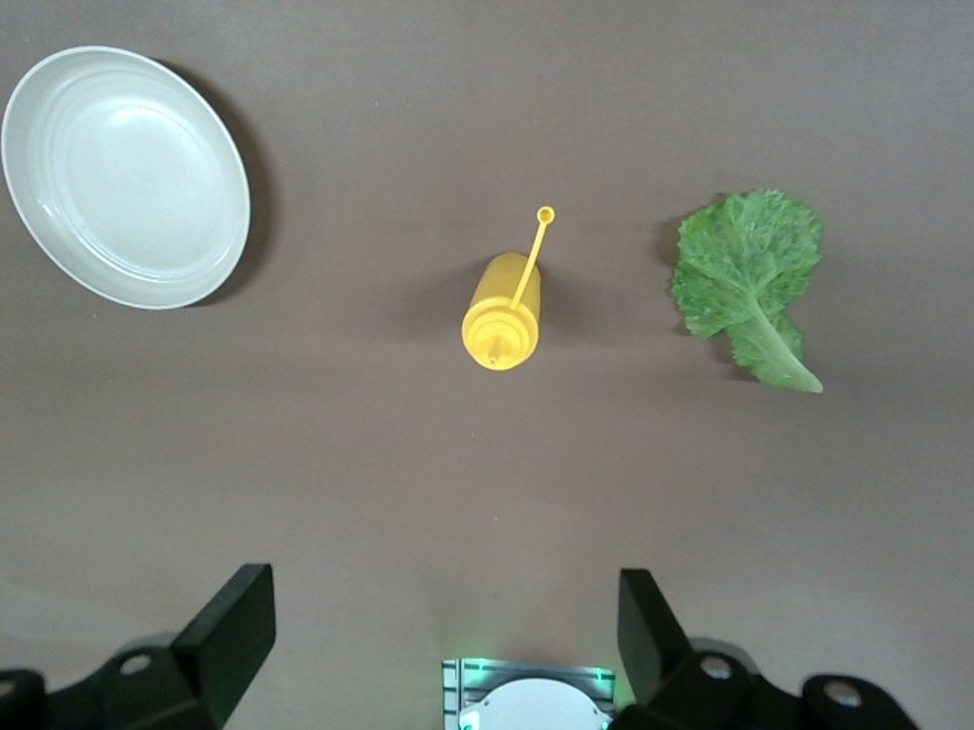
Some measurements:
alignment offset from the gripper's centerline to the bottle at (x=502, y=312) (cm): 2 right / 7 up
forward reach from the fingertips to the bottle at (x=502, y=312) (cm): 19
